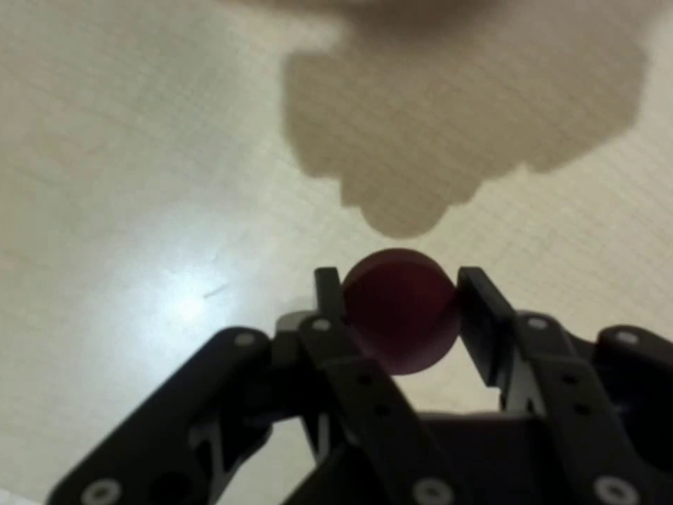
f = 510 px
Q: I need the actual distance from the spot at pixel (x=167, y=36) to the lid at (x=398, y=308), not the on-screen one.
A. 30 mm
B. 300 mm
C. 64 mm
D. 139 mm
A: D
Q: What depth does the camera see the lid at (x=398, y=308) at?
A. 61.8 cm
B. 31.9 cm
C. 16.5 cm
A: C
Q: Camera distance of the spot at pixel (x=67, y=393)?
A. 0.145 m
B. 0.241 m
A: B
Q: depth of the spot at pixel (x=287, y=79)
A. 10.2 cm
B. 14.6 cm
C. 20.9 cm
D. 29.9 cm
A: C
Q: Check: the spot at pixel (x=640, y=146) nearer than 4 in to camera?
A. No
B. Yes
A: A
